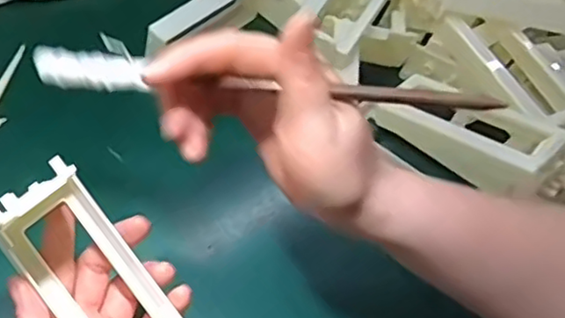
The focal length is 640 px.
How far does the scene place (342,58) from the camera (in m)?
0.49

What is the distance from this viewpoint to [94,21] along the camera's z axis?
520mm

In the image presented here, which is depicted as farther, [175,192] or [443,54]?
[443,54]

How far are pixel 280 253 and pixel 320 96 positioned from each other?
0.633 feet

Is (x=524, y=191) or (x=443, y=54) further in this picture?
(x=443, y=54)

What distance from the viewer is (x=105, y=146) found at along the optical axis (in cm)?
47.0

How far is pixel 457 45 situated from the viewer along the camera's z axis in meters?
0.53

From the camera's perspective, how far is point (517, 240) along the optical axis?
36.3 cm

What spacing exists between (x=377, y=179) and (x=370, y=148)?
1.6cm

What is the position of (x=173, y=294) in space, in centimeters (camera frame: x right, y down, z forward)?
(-6.0, 7.4, 34.4)

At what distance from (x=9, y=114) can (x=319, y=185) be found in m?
0.27

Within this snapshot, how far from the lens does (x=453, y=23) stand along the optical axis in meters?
0.53

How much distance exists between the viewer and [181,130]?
0.32 meters

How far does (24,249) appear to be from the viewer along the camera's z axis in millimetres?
313

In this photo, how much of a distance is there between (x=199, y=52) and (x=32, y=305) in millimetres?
148

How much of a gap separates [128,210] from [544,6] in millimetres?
376

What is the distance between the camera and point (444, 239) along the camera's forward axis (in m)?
0.35

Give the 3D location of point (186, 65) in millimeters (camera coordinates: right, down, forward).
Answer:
(-45, -43, 289)

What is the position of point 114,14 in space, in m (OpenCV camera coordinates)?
(-0.146, -0.126, 0.532)

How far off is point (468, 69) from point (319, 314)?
0.748 ft
